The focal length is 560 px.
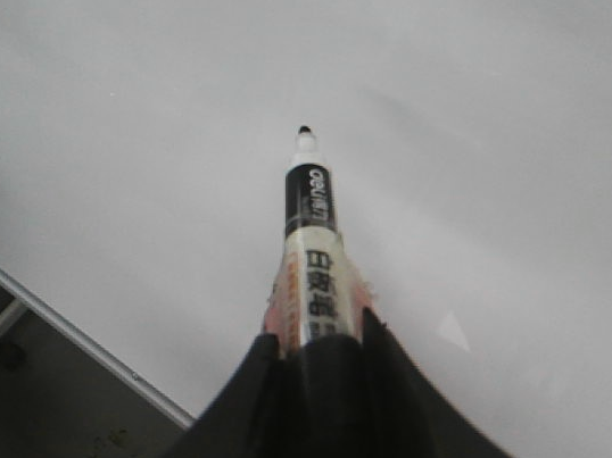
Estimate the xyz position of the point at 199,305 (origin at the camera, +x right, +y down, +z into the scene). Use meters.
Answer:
(-0.070, 0.051, 0.374)

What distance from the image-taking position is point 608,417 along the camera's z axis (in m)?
0.244

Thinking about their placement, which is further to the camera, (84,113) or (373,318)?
(84,113)

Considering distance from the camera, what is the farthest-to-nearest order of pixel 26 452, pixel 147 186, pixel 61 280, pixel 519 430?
pixel 26 452
pixel 61 280
pixel 147 186
pixel 519 430

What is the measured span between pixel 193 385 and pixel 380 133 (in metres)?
0.251

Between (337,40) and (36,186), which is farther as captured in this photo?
(36,186)

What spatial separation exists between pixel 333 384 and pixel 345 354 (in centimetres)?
1.0

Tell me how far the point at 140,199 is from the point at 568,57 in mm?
263

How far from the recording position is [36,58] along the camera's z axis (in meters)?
0.366

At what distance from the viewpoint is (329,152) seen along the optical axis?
27.5cm

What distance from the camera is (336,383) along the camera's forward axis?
0.301 feet

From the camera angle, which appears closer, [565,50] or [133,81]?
[565,50]

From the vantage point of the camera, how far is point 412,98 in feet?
0.796

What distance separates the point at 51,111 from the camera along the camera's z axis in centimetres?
37.9

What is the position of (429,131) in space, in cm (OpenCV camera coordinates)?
(5.4, -4.3, 24.3)

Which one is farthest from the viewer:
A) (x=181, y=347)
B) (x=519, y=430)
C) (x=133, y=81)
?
(x=181, y=347)

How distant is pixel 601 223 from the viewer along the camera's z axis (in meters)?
0.219

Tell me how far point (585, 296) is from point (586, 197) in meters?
0.042

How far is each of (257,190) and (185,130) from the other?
0.056 m

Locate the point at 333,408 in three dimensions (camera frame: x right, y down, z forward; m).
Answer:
(0.004, 0.027, 0.086)

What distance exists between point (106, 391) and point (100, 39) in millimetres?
984

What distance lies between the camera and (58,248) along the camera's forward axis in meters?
0.440

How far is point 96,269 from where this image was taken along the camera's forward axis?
0.424m
